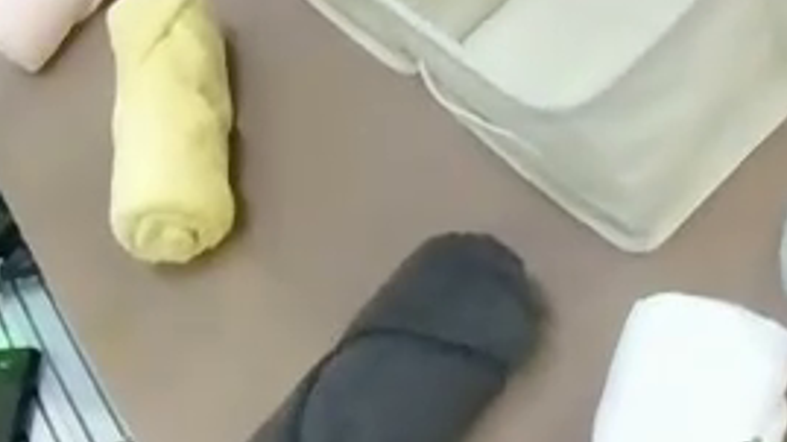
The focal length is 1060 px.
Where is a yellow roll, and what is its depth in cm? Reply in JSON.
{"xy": [174, 206], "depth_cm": 66.5}
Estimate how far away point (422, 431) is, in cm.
53.1
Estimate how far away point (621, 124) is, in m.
0.501
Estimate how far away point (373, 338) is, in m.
0.544
